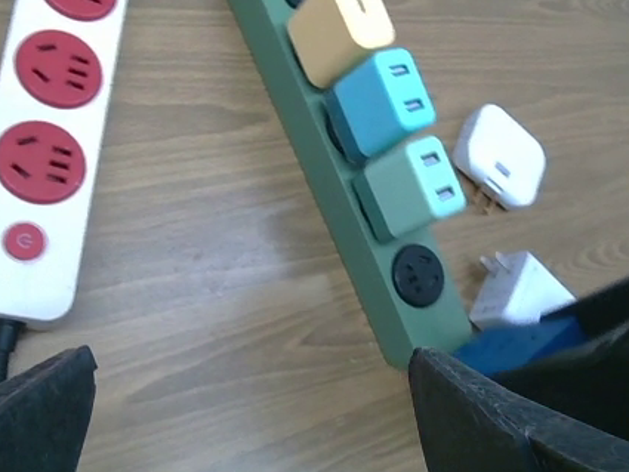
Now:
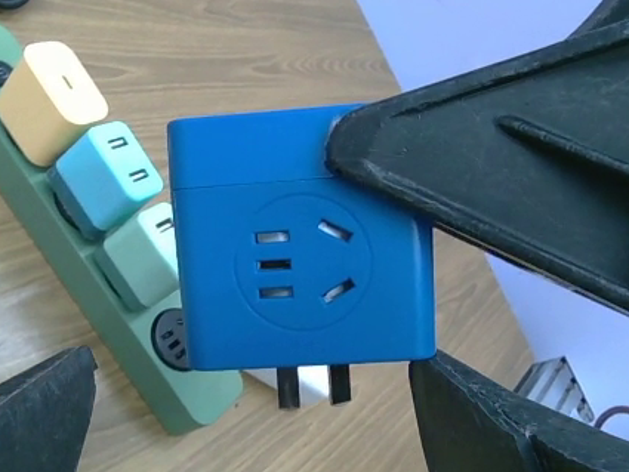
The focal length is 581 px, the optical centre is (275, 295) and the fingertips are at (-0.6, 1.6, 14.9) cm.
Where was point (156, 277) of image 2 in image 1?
[411, 209]
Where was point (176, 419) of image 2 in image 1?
[398, 352]
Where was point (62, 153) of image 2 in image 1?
[343, 76]
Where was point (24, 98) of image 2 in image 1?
[316, 20]
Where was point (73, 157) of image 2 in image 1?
[352, 81]
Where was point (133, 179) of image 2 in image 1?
[408, 108]
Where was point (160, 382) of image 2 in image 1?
[391, 313]
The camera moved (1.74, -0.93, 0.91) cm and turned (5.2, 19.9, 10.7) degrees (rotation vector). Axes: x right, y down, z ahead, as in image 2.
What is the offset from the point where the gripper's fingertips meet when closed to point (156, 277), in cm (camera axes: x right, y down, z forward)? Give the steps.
Same point in image 1: (411, 209)
Lens distortion: small
Corrected for the turn = (411, 209) rotated by (-5.2, -19.9, -10.7) degrees = (194, 259)
Shift in x = 194 - 156 = 38 px
Pixels from centre = 194 - 275 = -81 px
Depth = (focal length × move right - pixels from centre × move ahead) / shift = (581 × 1.74 - (-81) × 0.91) / 38 = (1010.94 - (-73.71)) / 38 = 1084.65 / 38 = 28.5 cm
Right of the camera = (x - centre x) × depth / focal length = (156 - 275) × 28.5 / 581 = -5.8 cm
Down from the camera = (y - centre y) × depth / focal length = (277 - 295) × 28.5 / 581 = -0.9 cm
From the fingertips = (right, down, depth) - fingertips = (-5.8, -0.9, 28.5) - (-0.6, 1.6, 14.9) = (-5.2, -2.5, 13.6) cm
Between the fingers? no
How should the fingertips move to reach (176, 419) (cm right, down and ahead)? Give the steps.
Same point in image 1: (398, 352)
Lens distortion: small
Corrected for the turn = (398, 352) rotated by (-5.2, -19.9, -10.7) degrees = (209, 400)
Shift in x = 209 - 176 = 33 px
Pixels from centre = 209 - 275 = -66 px
Depth = (focal length × move right - pixels from centre × move ahead) / shift = (581 × 1.74 - (-66) × 0.91) / 33 = (1010.94 - (-60.06)) / 33 = 1071 / 33 = 32.5 cm
Right of the camera = (x - centre x) × depth / focal length = (176 - 275) × 32.5 / 581 = -5.5 cm
Down from the camera = (y - centre y) × depth / focal length = (419 - 295) × 32.5 / 581 = 6.9 cm
From the fingertips = (right, down, depth) - fingertips = (-5.5, 6.9, 32.5) - (-0.6, 1.6, 14.9) = (-4.9, 5.3, 17.6) cm
Between the fingers? no
